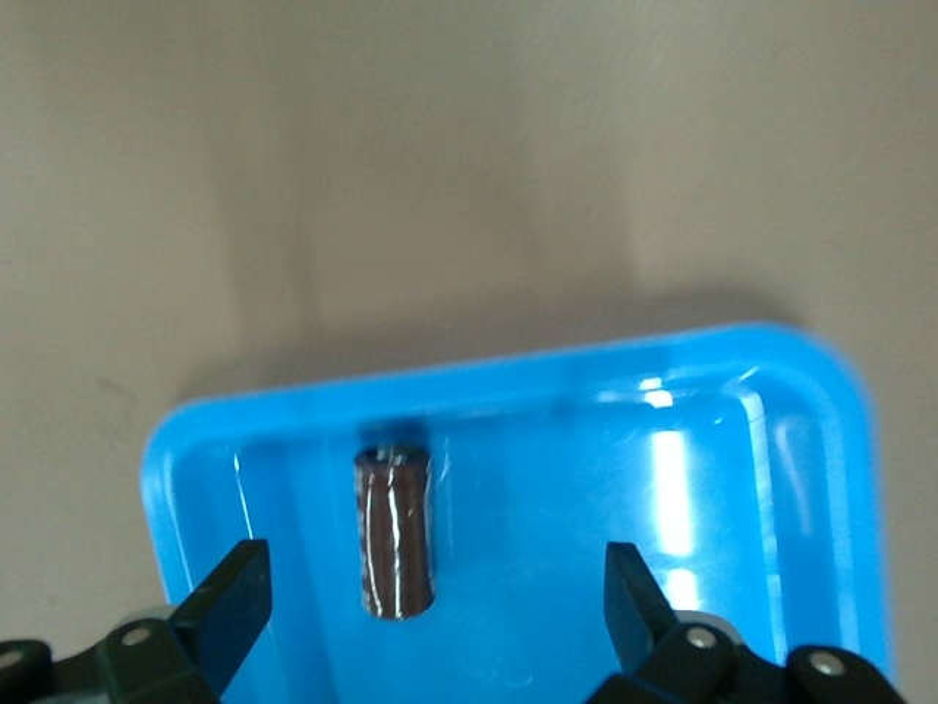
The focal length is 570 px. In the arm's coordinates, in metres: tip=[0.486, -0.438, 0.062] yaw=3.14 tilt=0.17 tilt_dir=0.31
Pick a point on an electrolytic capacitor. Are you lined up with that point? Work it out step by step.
Electrolytic capacitor: pixel (393, 531)
Where the gripper would land: (474, 490)
Offset right in the image ≈ -0.026 m
Offset up in the image ≈ -0.007 m
Image right, in the arm's axes = (cos(yaw), sin(yaw)) = (cos(3.14), sin(3.14)) = (-1.000, 0.002)
Image up, in the arm's axes = (-sin(yaw), cos(yaw)) = (-0.002, -1.000)
Move = offset right × image right + offset up × image up = -0.026 × (-1.000, 0.002) + (-0.007) × (-0.002, -1.000) = (0.026, 0.007) m
Goal = tip + move = (0.486, -0.438) + (0.026, 0.007) = (0.512, -0.431) m
Distance to move = √(0.026² + 0.007²) = 0.027 m
Lined up (within 0.02 m)? 0.027 ≥ 0.02, so no
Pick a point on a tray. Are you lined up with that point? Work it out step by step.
Tray: pixel (733, 484)
Where the gripper would land: (474, 490)
Offset right in the image ≈ 0.098 m
Offset up in the image ≈ 0.007 m
Image right, in the arm's axes = (cos(yaw), sin(yaw)) = (cos(3.14), sin(3.14)) = (-1.000, 0.002)
Image up, in the arm's axes = (-sin(yaw), cos(yaw)) = (-0.002, -1.000)
Move = offset right × image right + offset up × image up = 0.098 × (-1.000, 0.002) + 0.007 × (-0.002, -1.000) = (-0.098, -0.007) m
Goal = tip + move = (0.486, -0.438) + (-0.098, -0.007) = (0.388, -0.445) m
Distance to move = √((-0.098)² + (-0.007)²) = 0.098 m
Lined up (within 0.02 m)? 0.098 ≥ 0.02, so no
